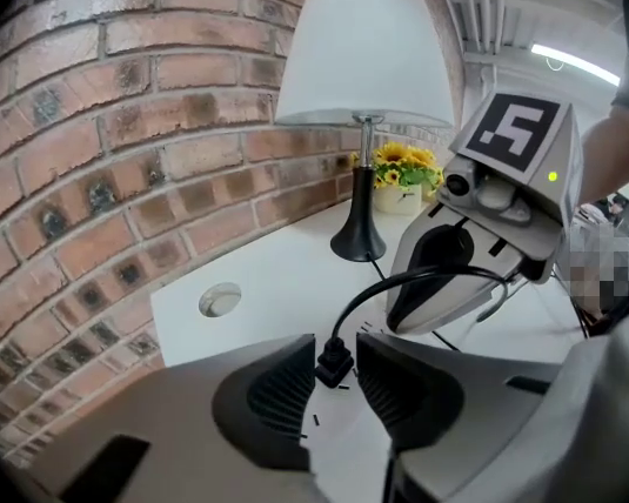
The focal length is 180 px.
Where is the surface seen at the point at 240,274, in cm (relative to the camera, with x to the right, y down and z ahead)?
(-10.8, 3.3, 25.0)

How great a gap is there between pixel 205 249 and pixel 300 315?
0.191 m

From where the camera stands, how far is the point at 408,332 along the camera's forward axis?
0.109 meters

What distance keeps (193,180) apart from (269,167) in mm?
128

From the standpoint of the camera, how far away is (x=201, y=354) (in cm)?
15.1

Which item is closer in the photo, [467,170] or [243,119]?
[467,170]

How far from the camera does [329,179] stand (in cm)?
40.8

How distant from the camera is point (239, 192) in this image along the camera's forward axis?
27.1 cm

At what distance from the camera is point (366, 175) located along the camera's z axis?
219mm

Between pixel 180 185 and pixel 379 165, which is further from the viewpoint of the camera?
pixel 379 165

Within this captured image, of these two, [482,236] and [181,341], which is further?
[181,341]

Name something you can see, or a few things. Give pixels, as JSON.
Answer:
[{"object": "black plug", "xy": [332, 364]}, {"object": "white power strip", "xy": [347, 470]}]

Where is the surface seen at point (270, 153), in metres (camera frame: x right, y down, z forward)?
(-0.077, -0.169, 0.280)

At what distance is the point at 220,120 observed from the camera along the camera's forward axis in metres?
0.201

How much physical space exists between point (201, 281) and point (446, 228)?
0.301 meters

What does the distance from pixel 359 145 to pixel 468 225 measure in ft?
1.418

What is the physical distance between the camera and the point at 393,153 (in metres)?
0.335

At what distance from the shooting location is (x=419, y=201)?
1.216 feet
